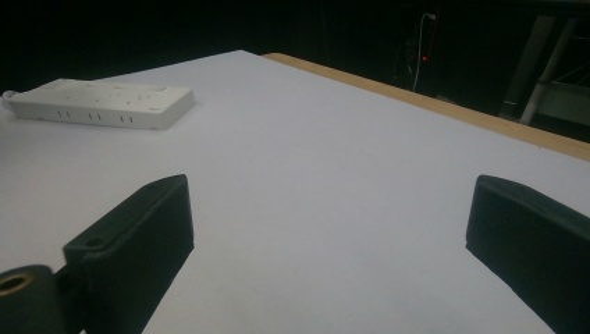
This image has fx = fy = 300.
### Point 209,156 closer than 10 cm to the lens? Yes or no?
no

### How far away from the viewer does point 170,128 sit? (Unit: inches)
14.5

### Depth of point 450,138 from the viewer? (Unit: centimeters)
34.6

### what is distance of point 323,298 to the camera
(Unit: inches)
7.1

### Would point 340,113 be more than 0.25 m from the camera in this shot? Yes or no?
yes

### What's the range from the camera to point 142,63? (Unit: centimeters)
69.5

